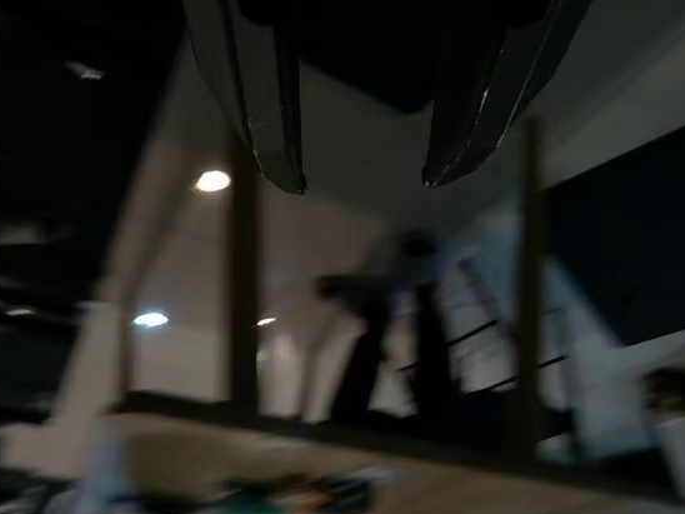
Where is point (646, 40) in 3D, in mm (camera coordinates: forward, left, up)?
(885, -540, 384)

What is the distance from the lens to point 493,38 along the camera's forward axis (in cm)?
6.8

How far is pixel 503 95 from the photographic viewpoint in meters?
0.076

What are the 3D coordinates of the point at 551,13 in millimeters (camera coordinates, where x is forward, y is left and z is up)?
(64, -27, 32)

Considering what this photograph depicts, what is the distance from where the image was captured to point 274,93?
0.241 feet

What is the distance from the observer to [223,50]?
68 mm

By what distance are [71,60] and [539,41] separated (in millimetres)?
972

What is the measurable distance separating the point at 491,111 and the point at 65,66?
97.7 centimetres

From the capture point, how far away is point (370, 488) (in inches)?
21.97

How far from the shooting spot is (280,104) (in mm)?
76

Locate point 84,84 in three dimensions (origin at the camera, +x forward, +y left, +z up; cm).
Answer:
(87.2, 47.3, 31.6)

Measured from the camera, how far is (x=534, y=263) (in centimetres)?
83.3

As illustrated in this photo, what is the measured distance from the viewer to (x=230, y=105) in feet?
0.249

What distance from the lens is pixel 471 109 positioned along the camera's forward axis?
0.081 metres
